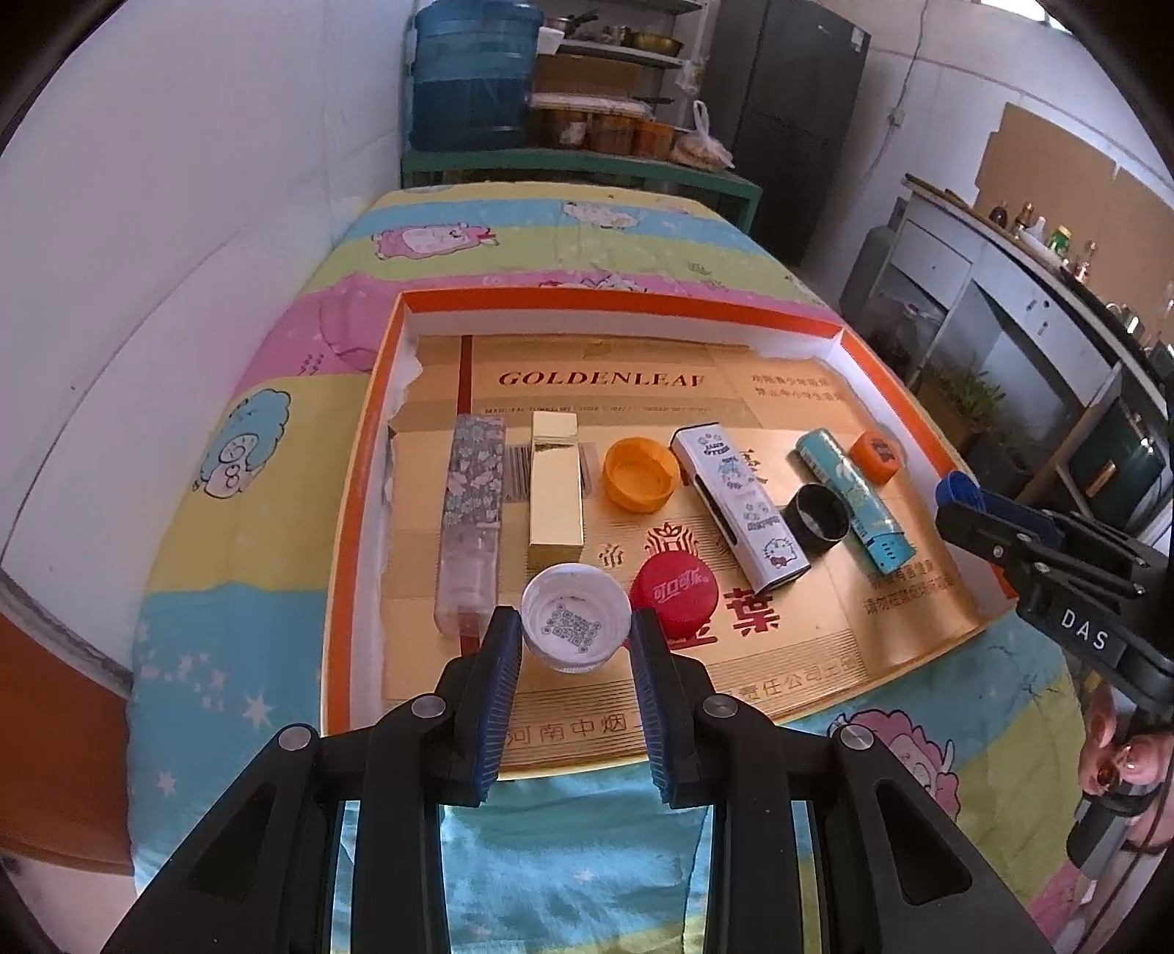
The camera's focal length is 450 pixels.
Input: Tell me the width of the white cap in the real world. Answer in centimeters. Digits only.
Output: 3.1
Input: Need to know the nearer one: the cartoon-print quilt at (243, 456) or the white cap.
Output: white cap
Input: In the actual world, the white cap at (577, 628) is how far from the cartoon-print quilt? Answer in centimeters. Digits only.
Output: 17.5
